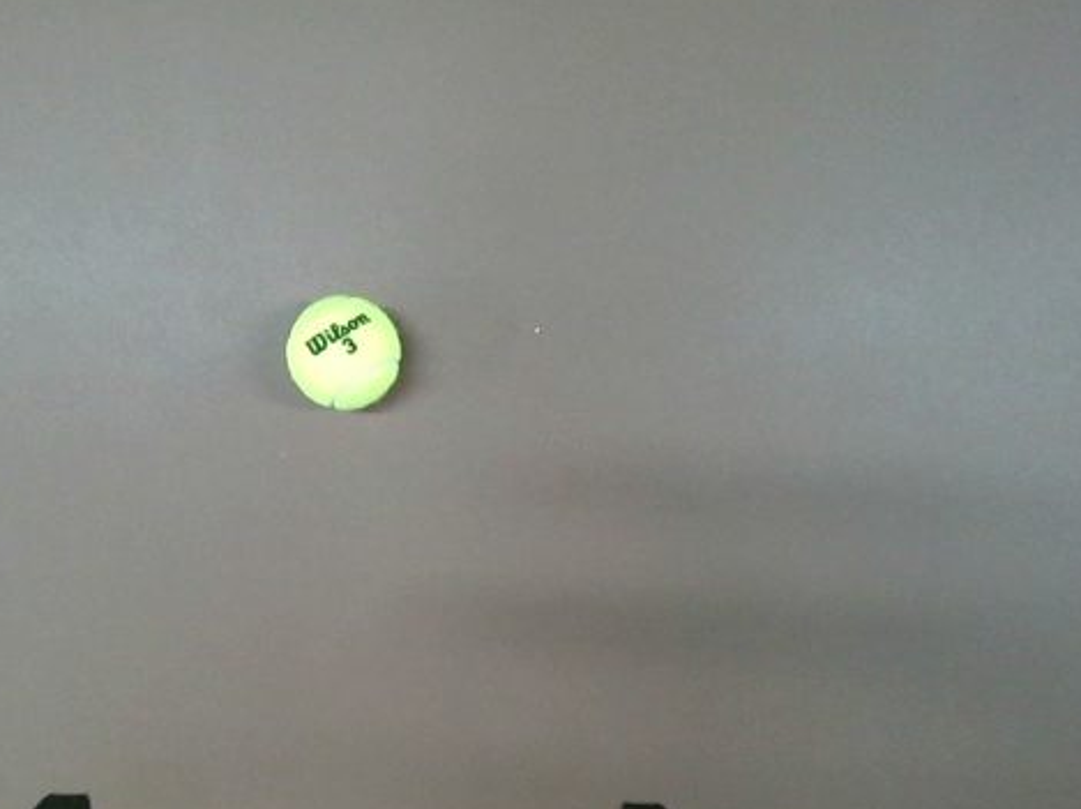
Wider than 13 cm? I mean the ball. True or false? -> false
